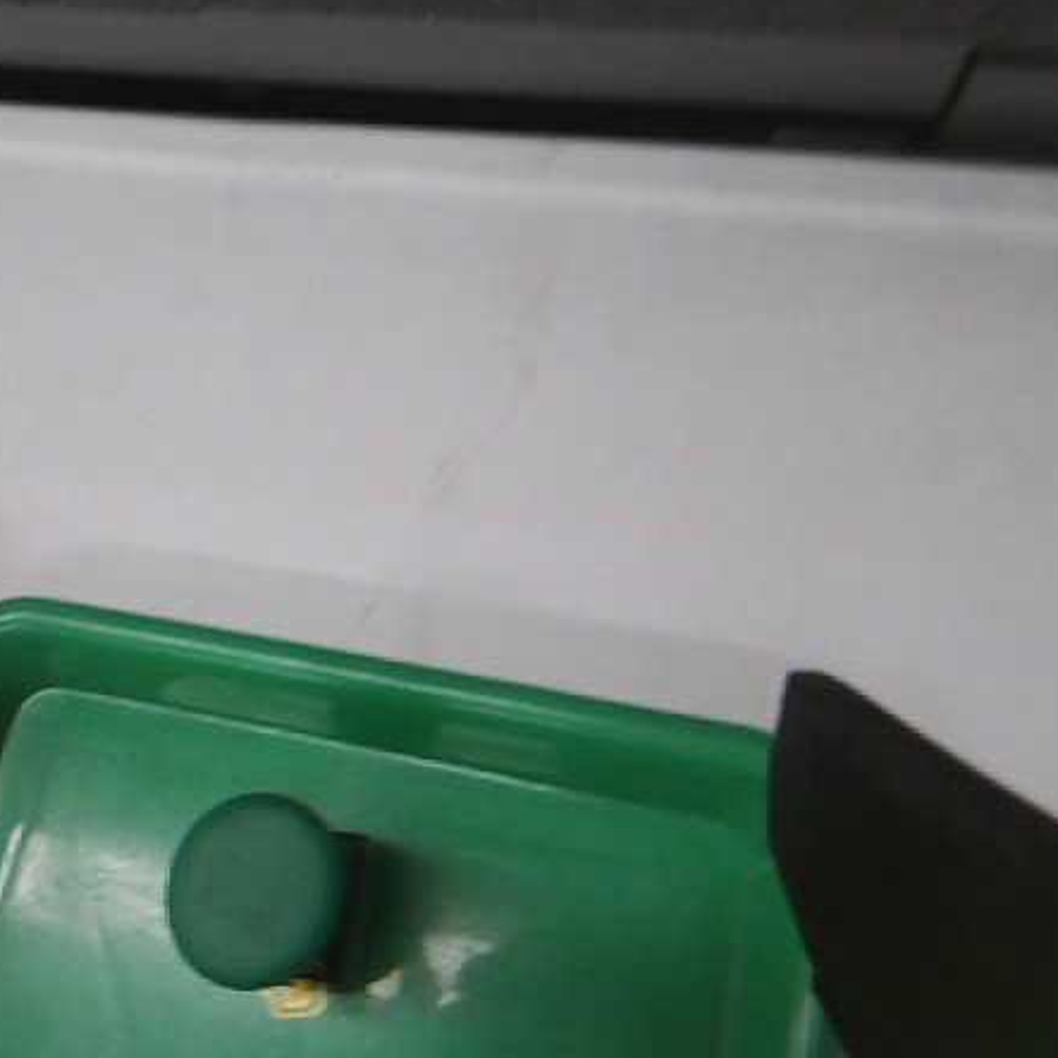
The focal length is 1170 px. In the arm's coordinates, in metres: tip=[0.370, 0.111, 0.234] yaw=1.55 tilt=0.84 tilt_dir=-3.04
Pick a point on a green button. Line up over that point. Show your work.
Green button: at (256, 877)
Where the gripper would land: (502, 957)
Offset right in the picture ≈ -0.046 m
Offset up in the picture ≈ 0.010 m
Picture right, in the arm's axes = (cos(yaw), sin(yaw)) = (cos(1.55), sin(1.55)) = (0.021, 1.000)
Picture up, in the arm's axes = (-sin(yaw), cos(yaw)) = (-1.000, 0.021)
Move = offset right × picture right + offset up × picture up = -0.046 × (0.021, 1.000) + 0.010 × (-1.000, 0.021) = (-0.011, -0.046) m
Target = tip + move = (0.370, 0.111) + (-0.011, -0.046) = (0.359, 0.065) m
Length of the move = √((-0.011)² + (-0.046)²) = 0.047 m
Lined up to begin with (within 0.02 m)? 0.047 ≥ 0.02, so no
